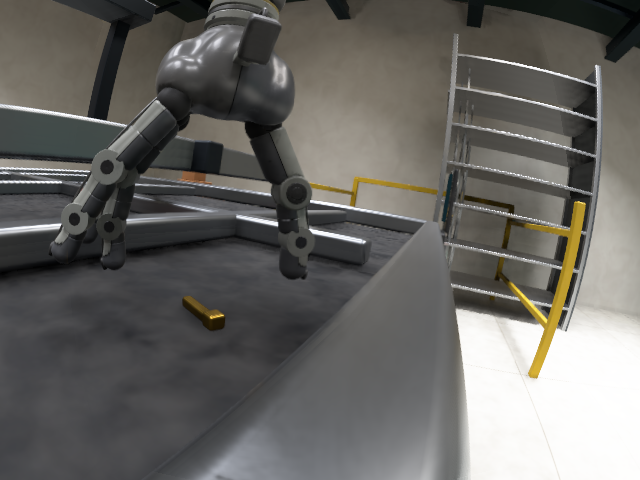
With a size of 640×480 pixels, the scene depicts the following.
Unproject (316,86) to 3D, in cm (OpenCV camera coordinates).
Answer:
(-6.5, -283.2, 545.8)

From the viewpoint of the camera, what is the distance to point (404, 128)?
4.993 meters

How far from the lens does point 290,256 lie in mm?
270

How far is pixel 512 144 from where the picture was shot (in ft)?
10.629

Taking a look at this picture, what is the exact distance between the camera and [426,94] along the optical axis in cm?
479.5

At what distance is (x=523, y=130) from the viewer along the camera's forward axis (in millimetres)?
4279

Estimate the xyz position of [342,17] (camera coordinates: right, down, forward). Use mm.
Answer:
(421, -4166, 4999)

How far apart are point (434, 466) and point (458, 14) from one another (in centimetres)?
644.1

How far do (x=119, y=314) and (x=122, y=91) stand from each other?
7.547 metres

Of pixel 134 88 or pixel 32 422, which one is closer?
pixel 32 422

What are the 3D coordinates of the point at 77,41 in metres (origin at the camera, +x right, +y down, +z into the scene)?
(-4.717, -3.861, 4.113)

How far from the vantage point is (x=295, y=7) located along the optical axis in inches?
214.05

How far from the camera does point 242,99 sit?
0.197 metres

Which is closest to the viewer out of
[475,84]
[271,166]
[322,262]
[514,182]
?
[271,166]

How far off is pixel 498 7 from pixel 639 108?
3.188 m

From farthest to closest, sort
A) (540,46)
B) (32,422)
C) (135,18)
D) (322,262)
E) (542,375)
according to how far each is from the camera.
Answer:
(540,46), (542,375), (135,18), (322,262), (32,422)

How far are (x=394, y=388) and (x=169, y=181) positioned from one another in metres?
1.874

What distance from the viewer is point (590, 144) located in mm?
2784

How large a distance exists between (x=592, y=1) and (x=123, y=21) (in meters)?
5.765

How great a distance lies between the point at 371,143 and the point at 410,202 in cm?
119.5

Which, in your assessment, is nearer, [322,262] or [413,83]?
[322,262]

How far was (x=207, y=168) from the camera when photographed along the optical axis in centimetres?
71.5
